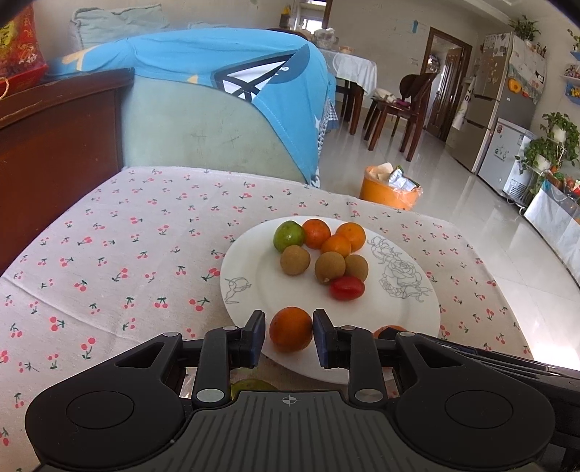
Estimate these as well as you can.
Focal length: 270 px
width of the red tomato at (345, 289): 2.1cm
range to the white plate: 24.7cm
